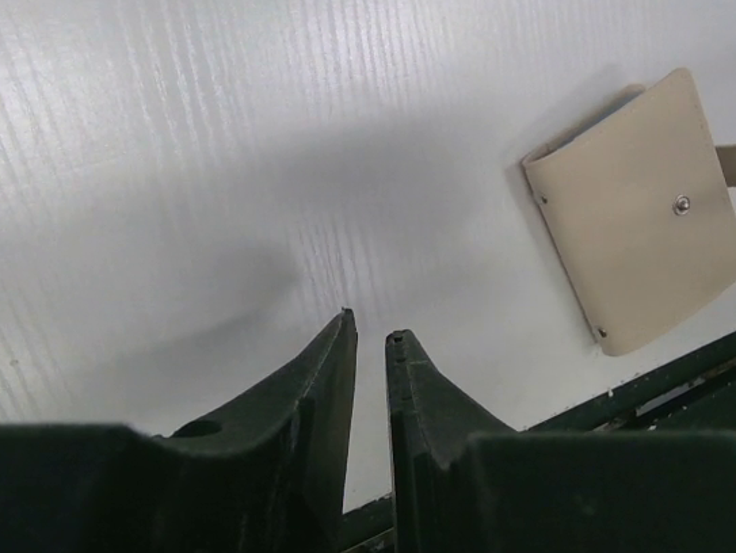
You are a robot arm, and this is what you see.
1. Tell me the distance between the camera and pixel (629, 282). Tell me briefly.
9.0 inches, roughly.
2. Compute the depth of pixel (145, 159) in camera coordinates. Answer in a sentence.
It's roughly 6.6 inches from the lens.
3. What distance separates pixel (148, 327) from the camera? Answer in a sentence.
I'd estimate 7.0 inches.
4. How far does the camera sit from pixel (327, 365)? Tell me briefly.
Somewhere near 4.6 inches.
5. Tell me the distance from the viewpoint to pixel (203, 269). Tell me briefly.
Somewhere near 7.1 inches.
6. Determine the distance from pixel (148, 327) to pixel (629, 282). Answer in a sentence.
The distance is about 7.7 inches.
